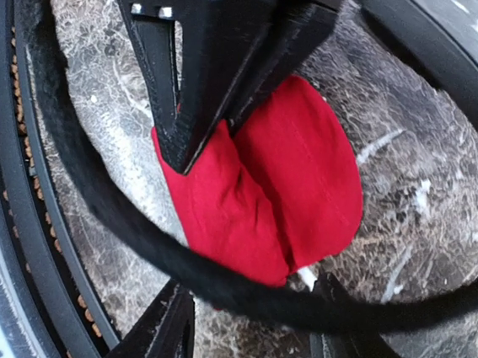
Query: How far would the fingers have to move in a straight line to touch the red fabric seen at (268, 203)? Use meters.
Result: 0.039 m
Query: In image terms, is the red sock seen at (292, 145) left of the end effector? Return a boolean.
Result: false
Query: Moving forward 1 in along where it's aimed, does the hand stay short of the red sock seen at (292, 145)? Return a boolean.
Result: true
